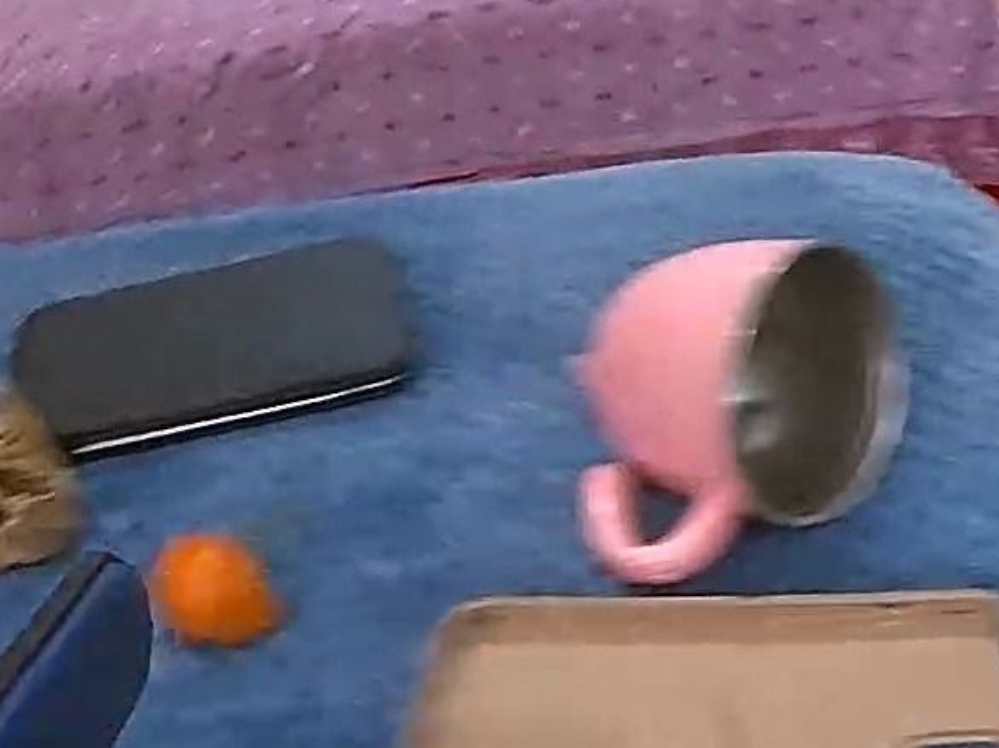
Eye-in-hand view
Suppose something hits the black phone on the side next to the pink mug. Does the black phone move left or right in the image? left
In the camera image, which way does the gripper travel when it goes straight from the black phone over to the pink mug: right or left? right
